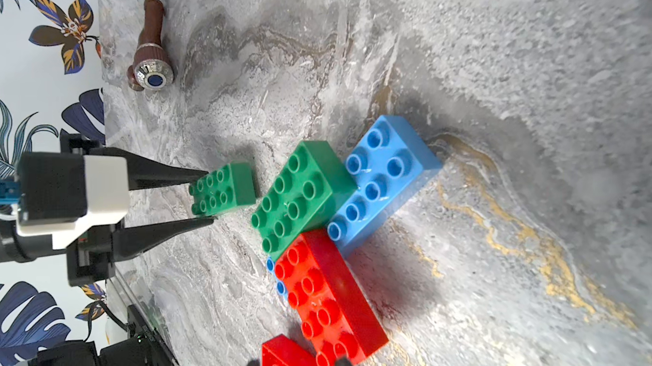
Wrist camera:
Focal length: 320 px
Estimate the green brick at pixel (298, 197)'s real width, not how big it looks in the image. About 3.5 centimeters.
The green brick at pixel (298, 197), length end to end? About 6.5 centimeters.
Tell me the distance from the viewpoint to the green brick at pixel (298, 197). About 16.9 centimeters.
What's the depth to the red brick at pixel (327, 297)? About 15.9 centimeters.
